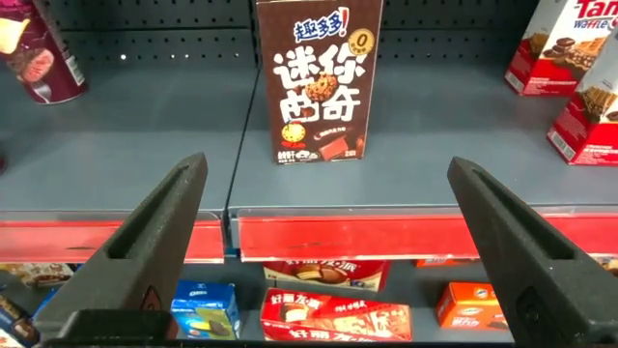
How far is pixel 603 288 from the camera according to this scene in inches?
2.68

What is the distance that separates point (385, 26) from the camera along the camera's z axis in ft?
1.43

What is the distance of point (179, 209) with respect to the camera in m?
0.10

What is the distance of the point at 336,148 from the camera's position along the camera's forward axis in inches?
11.69

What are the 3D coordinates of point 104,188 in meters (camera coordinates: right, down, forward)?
(-0.191, 0.015, 0.293)

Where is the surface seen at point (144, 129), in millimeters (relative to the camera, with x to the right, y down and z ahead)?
(-189, -50, 361)

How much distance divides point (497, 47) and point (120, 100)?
1.721ft

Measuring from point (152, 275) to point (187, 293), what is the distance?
482 mm

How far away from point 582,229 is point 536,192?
0.04m

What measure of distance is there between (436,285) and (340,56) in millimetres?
555

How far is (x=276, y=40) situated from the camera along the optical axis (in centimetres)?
22.7

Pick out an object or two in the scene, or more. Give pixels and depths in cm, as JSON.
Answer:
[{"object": "brown cookie box", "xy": [317, 82], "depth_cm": 25.1}]

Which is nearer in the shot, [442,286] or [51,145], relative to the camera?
[51,145]

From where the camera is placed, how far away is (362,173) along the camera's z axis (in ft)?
0.97

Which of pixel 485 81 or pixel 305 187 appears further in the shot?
pixel 485 81

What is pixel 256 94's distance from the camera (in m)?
0.41

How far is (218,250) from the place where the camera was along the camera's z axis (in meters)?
0.27

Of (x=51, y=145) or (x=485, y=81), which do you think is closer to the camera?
(x=51, y=145)
